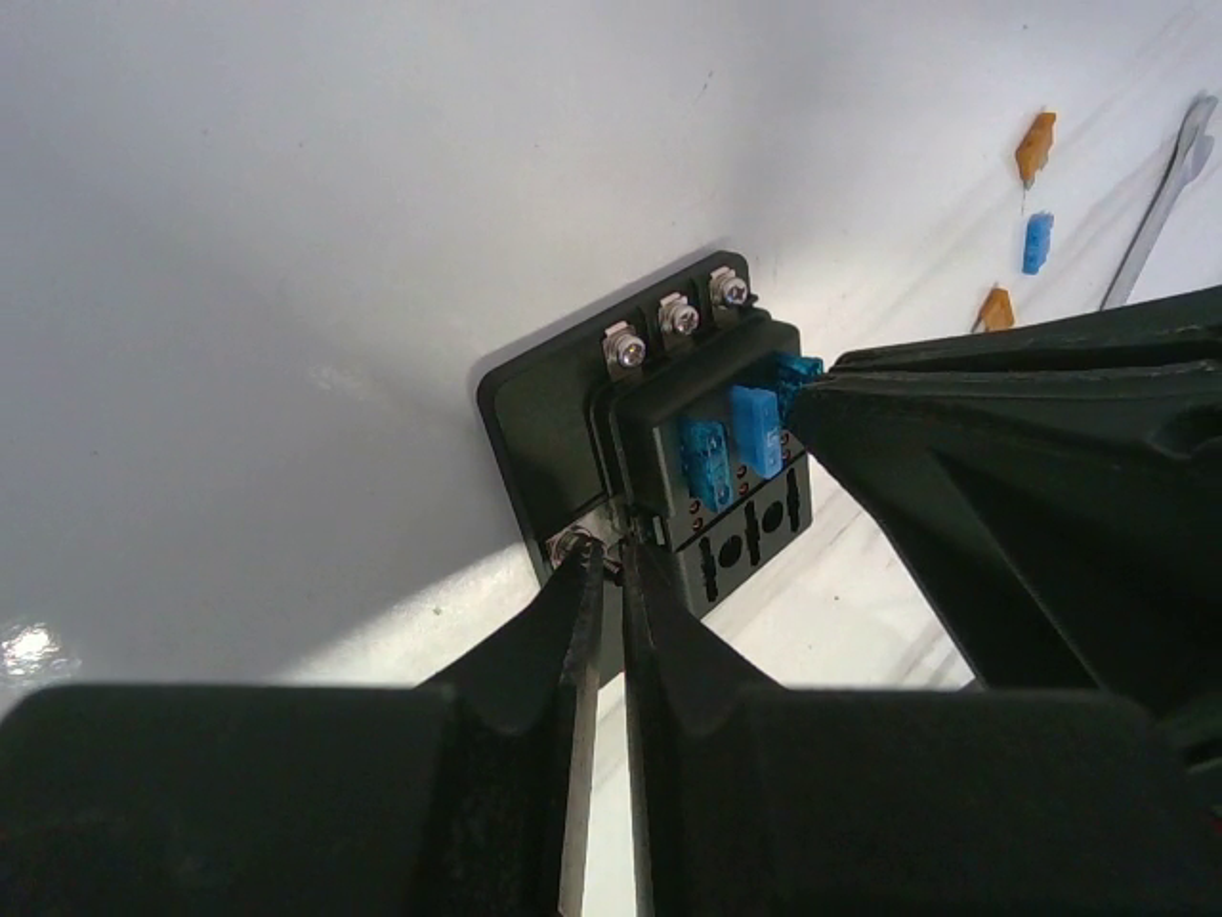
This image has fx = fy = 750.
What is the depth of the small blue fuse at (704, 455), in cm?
15.2
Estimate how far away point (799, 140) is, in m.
0.170
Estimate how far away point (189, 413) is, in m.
0.104
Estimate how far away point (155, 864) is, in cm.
3.0
